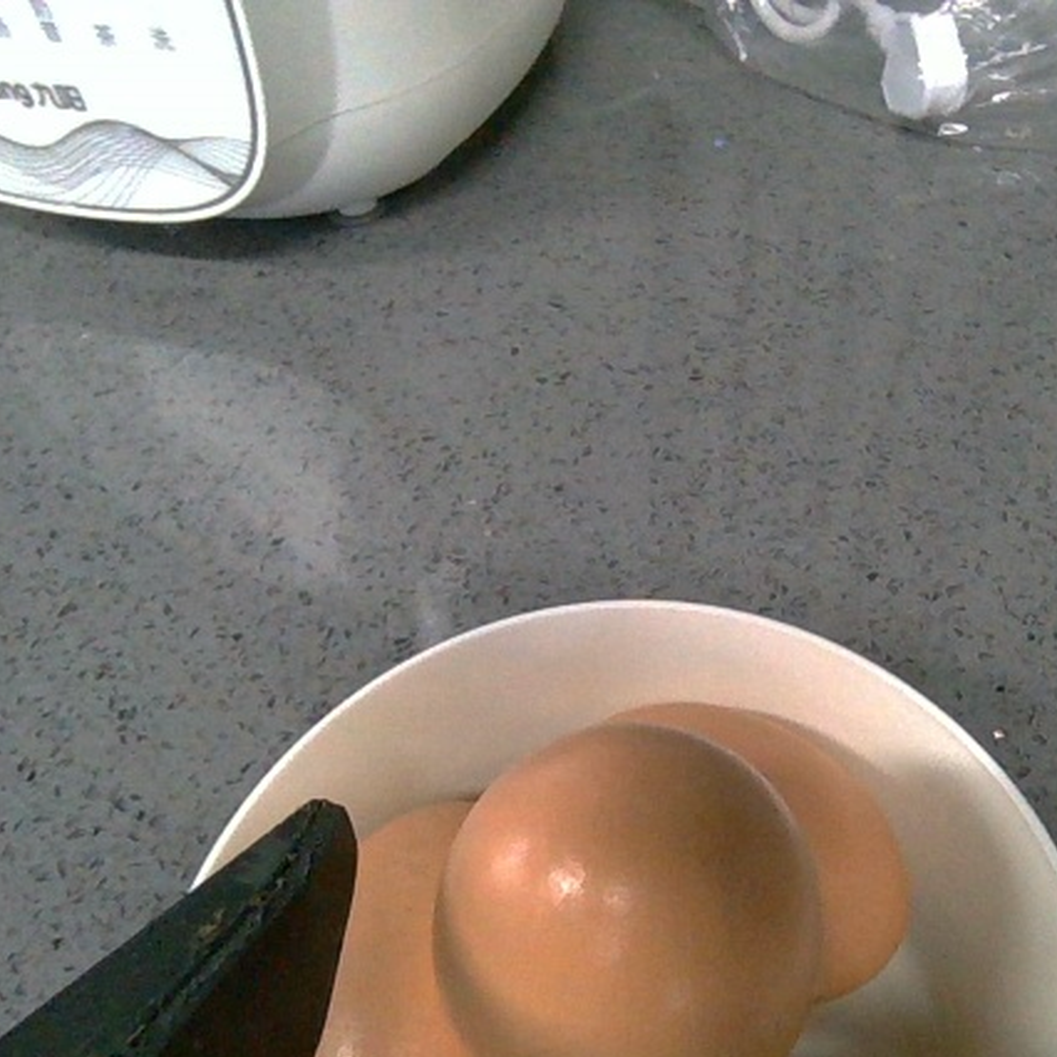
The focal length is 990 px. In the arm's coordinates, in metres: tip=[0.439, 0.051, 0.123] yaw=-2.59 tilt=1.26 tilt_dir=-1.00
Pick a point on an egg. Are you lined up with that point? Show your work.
Egg: pixel (624, 919)
Going straight down, the gripper lands at: (730, 829)
Error right in the image ≈ -0.010 m
Error up in the image ≈ -0.013 m
Image right, in the arm's axes = (cos(yaw), sin(yaw)) = (cos(-2.59), sin(-2.59)) = (-0.852, -0.524)
Image up, in the arm's axes = (-sin(yaw), cos(yaw)) = (0.524, -0.852)
Move = error right × image right + error up × image up = -0.010 × (-0.852, -0.524) + (-0.013) × (0.524, -0.852) = (0.002, 0.016) m
New position = tip + move = (0.439, 0.051) + (0.002, 0.016) = (0.441, 0.067) m
Length of the move = √(0.002² + 0.016²) = 0.016 m
Lined up (within 0.02 m)? 0.016 < 0.02, so yes
